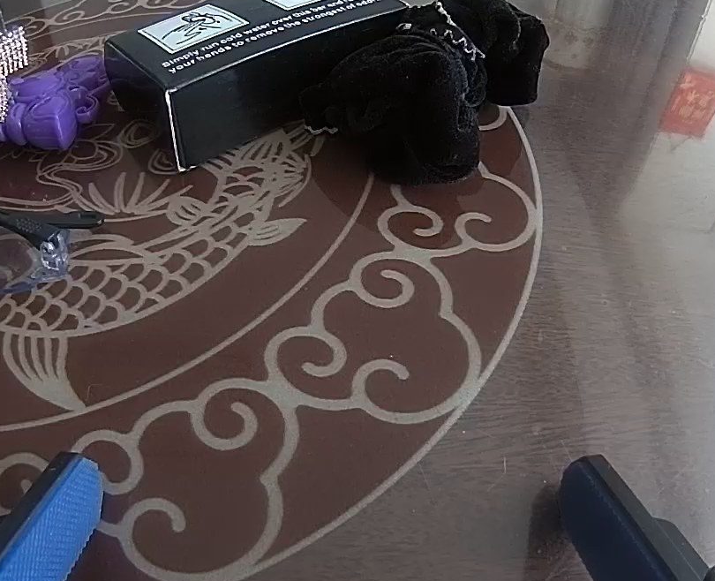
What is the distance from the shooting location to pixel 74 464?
0.102m

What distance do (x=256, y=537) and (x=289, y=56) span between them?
0.159m

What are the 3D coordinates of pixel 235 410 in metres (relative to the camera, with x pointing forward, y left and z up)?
(0.137, 0.032, -0.031)

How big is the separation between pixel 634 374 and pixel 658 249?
59 millimetres

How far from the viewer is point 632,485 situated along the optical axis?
127mm

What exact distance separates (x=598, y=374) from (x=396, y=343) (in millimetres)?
61

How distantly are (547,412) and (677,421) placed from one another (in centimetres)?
4.4

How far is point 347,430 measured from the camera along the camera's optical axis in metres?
0.135

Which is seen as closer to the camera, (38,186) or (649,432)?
(649,432)

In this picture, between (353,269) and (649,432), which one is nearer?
(649,432)

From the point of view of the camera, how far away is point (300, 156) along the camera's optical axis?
19.9 centimetres

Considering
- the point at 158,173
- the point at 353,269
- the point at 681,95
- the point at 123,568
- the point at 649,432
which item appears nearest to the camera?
the point at 123,568

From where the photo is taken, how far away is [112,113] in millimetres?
215

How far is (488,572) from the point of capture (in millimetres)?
114

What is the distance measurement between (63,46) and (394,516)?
0.300 metres

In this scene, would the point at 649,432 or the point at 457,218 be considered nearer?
the point at 649,432

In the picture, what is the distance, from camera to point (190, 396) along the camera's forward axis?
0.454 feet

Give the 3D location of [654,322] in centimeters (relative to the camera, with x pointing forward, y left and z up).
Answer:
(16.0, -9.8, -1.0)

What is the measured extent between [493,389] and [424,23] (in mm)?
141

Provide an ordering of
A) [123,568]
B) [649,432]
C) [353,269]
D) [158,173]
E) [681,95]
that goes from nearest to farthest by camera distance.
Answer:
[123,568], [649,432], [353,269], [158,173], [681,95]

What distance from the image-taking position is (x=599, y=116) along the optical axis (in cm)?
23.1

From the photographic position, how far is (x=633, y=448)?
134 mm

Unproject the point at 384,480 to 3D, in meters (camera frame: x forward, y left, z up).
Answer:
(0.127, -0.007, -0.046)
